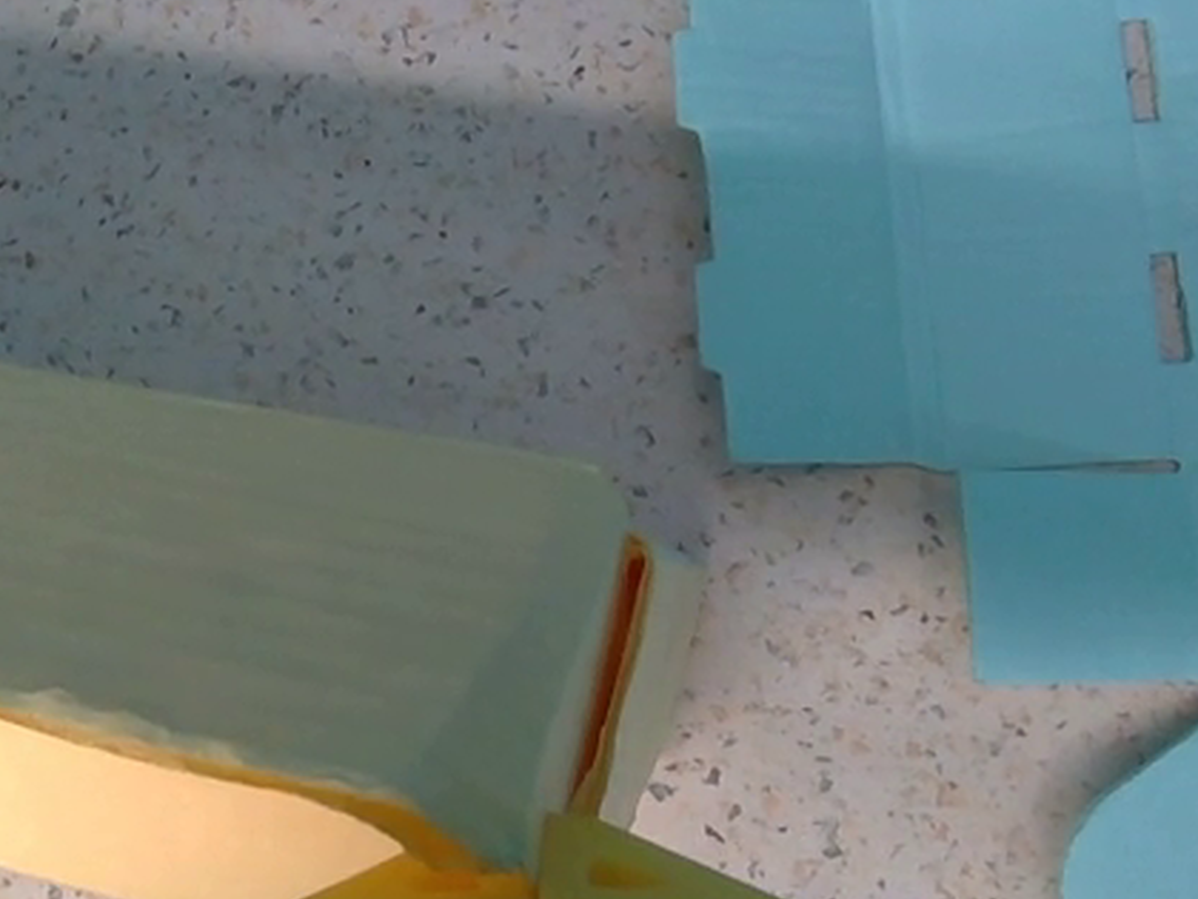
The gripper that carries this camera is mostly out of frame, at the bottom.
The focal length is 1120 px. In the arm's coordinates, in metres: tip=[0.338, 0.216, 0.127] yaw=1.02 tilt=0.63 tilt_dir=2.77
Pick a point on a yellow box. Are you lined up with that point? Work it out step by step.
Yellow box: at (92, 595)
Where the gripper would land if it went straight down: (618, 750)
Offset right in the picture ≈ -0.035 m
Offset up in the picture ≈ 0.024 m
Picture right, in the arm's axes = (cos(yaw), sin(yaw)) = (cos(1.02), sin(1.02)) = (0.523, 0.852)
Picture up, in the arm's axes = (-sin(yaw), cos(yaw)) = (-0.852, 0.523)
Move = offset right · picture right + offset up · picture up = -0.035 · (0.523, 0.852) + 0.024 · (-0.852, 0.523) = (-0.039, -0.017) m
Target = tip + move = (0.338, 0.216) + (-0.039, -0.017) = (0.299, 0.199) m
Distance to move = √((-0.039)² + (-0.017)²) = 0.043 m
Lined up (within 0.02 m)? 0.043 ≥ 0.02, so no
